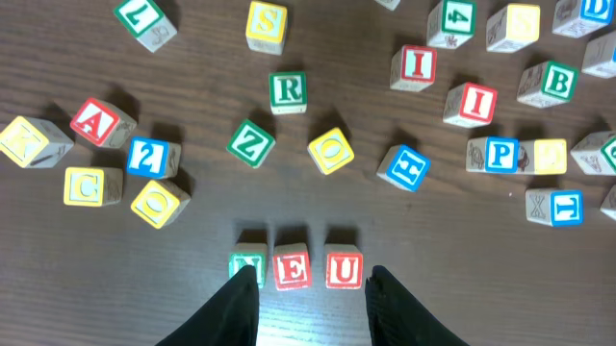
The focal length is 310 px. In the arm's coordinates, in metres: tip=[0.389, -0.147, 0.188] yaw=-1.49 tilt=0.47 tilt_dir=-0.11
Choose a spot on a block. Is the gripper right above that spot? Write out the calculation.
Block: at (35, 144)
Where the gripper would land: (288, 210)
Gap right in the image ≈ -0.200 m
Gap up in the image ≈ 0.055 m
Image right, in the arm's axes = (cos(yaw), sin(yaw)) = (cos(-1.49), sin(-1.49)) = (0.081, -0.997)
Image up, in the arm's axes = (-sin(yaw), cos(yaw)) = (0.997, 0.081)
Move = gap right × image right + gap up × image up = -0.200 × (0.081, -0.997) + 0.055 × (0.997, 0.081) = (0.039, 0.204) m
Goal = tip + move = (0.389, -0.147) + (0.039, 0.204) = (0.428, 0.057) m
Distance to move = √(0.039² + 0.204²) = 0.208 m
Lined up (within 0.02 m)? 0.208 ≥ 0.02, so no
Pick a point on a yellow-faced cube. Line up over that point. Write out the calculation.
Yellow-faced cube: at (330, 150)
Where the gripper would land: (288, 210)
Gap right in the image ≈ 0.033 m
Gap up in the image ≈ 0.053 m
Image right, in the arm's axes = (cos(yaw), sin(yaw)) = (cos(-1.49), sin(-1.49)) = (0.081, -0.997)
Image up, in the arm's axes = (-sin(yaw), cos(yaw)) = (0.997, 0.081)
Move = gap right × image right + gap up × image up = 0.033 × (0.081, -0.997) + 0.053 × (0.997, 0.081) = (0.056, -0.029) m
Goal = tip + move = (0.389, -0.147) + (0.056, -0.029) = (0.445, -0.176) m
Distance to move = √(0.056² + (-0.029)²) = 0.063 m
Lined up to begin with (within 0.02 m)? 0.063 ≥ 0.02, so no
